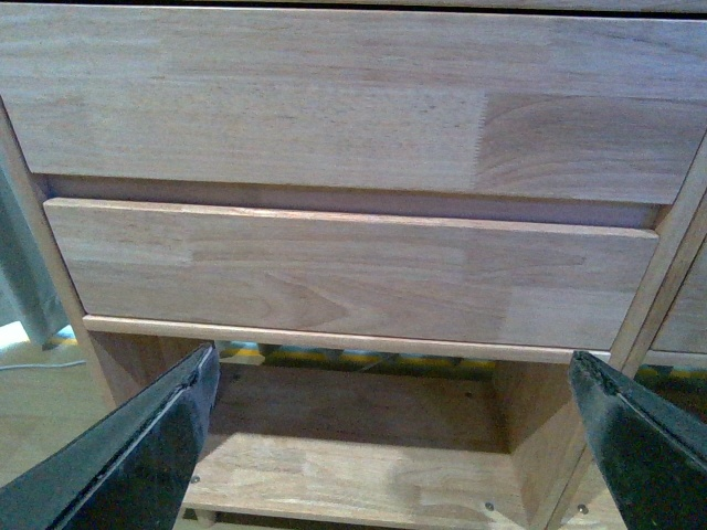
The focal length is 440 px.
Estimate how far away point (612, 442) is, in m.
0.086
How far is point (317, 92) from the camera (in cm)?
32.6
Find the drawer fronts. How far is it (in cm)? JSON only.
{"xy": [331, 265], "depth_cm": 40.9}
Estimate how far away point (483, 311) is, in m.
0.424
